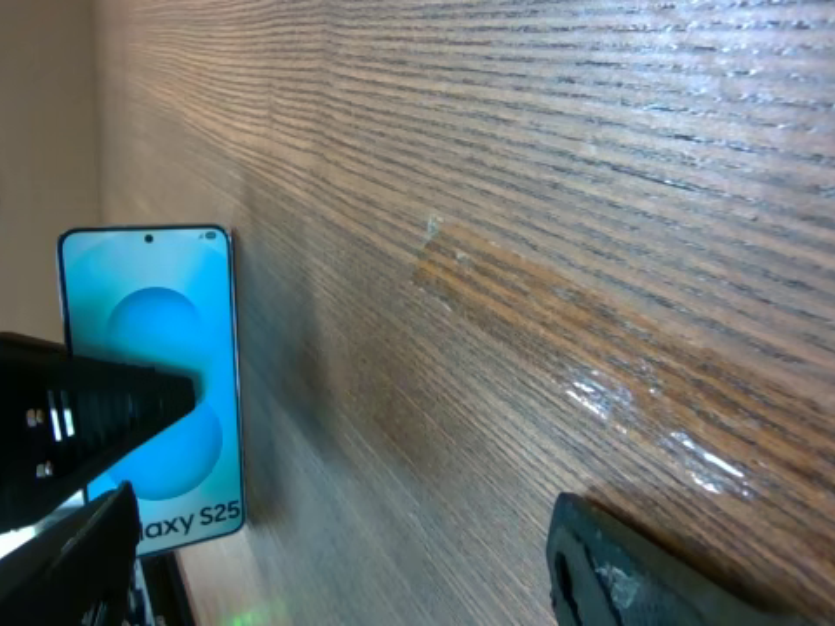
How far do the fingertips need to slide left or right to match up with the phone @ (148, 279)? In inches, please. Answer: 3.2 inches to the left
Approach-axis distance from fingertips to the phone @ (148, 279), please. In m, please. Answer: about 0.143 metres
